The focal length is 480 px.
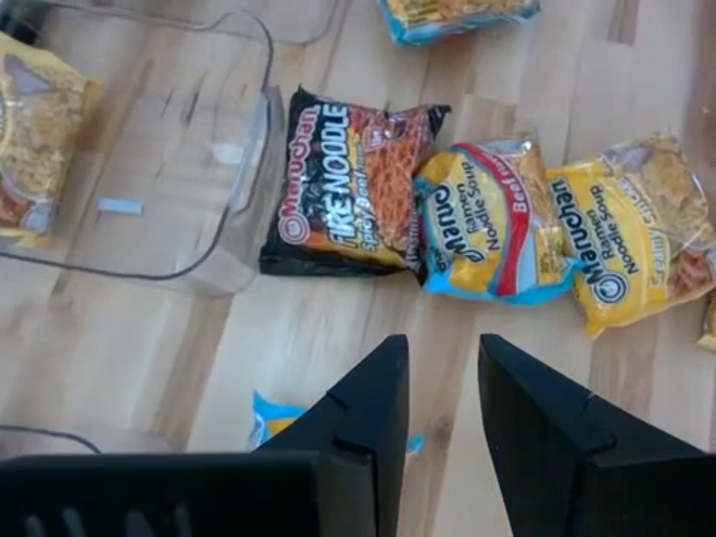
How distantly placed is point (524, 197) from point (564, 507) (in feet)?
0.922

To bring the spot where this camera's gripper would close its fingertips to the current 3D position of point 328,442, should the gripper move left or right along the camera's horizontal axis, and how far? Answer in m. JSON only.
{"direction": "left", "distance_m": 0.023}

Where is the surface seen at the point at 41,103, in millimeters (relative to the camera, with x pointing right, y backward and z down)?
(-230, -370, -120)

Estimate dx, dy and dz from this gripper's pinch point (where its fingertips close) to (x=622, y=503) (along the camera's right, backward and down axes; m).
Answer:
(0.009, 0.060, 0.005)

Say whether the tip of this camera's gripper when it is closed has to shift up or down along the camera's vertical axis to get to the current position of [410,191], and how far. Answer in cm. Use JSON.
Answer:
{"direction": "up", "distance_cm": 7.2}

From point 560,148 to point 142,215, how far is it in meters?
0.337

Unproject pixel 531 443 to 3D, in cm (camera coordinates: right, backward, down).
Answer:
(2.7, -7.2, 2.7)

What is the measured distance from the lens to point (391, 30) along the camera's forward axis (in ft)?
1.224

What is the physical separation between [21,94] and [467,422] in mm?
395

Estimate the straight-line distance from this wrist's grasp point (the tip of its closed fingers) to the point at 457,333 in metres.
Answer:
0.250

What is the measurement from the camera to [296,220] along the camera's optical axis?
0.343 m

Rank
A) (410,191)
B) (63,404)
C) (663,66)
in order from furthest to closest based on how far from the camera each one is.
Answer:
(663,66)
(63,404)
(410,191)

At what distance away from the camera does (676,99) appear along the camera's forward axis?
0.388 m

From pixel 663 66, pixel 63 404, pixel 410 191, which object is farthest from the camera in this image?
pixel 663 66

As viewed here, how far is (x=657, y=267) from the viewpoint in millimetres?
320

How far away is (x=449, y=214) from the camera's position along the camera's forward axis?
1.059 ft

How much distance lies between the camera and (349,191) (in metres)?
0.337

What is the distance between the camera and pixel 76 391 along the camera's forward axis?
1.177 ft

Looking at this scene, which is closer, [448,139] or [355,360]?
[355,360]

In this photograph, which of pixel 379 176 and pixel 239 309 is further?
pixel 239 309

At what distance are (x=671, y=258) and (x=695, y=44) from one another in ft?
0.726

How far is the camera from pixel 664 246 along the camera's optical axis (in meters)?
0.323

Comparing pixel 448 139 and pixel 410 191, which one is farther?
pixel 448 139

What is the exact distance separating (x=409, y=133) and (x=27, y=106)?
0.901 feet

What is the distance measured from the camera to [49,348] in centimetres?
36.8

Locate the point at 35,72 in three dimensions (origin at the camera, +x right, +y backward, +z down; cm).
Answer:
(-23.6, -37.3, -14.4)

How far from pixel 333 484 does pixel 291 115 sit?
350mm
